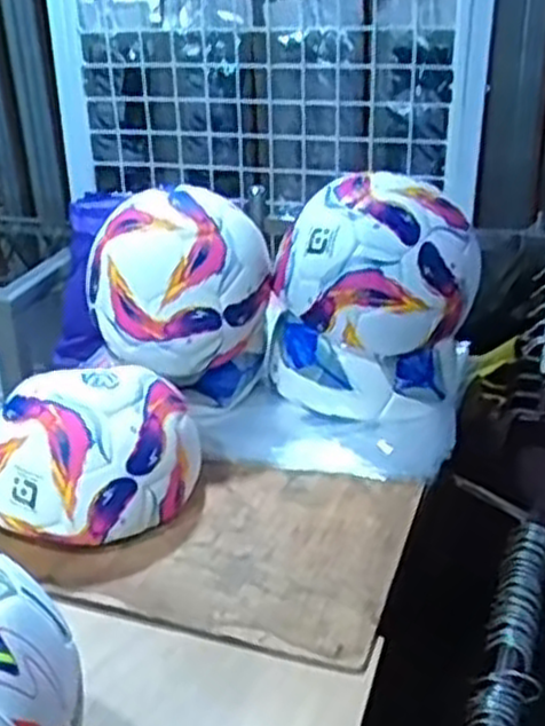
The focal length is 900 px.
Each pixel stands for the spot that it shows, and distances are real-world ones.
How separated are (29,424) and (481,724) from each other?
19.22 inches

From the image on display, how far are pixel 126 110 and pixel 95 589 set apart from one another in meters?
0.856

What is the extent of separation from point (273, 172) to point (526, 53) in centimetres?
124.2

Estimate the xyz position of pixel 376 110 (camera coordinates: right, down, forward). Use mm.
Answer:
(144, -354, 1306)

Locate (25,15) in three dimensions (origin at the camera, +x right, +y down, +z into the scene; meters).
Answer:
(-0.688, -0.965, 2.542)

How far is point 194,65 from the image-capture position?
1.334m

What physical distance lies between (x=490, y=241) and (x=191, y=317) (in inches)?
17.94

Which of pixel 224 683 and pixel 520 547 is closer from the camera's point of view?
pixel 224 683

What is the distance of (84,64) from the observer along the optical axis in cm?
137.7

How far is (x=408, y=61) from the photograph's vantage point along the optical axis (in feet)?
4.118

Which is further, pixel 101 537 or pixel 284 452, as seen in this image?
pixel 284 452

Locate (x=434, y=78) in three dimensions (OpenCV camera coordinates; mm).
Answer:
(216, -380, 1252)

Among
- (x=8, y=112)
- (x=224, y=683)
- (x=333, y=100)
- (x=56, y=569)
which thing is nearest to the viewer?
(x=224, y=683)

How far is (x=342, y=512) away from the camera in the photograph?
0.847 metres

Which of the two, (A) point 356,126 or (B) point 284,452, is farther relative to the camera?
(A) point 356,126

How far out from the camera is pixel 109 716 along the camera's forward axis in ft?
2.091

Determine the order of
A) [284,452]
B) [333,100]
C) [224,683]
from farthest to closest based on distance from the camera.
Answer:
1. [333,100]
2. [284,452]
3. [224,683]

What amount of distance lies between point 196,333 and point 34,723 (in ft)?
1.641

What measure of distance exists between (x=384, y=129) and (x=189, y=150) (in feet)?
0.956

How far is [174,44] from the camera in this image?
1338mm

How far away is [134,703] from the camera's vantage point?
0.653 metres

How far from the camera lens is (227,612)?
2.395 ft

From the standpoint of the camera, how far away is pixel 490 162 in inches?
98.62
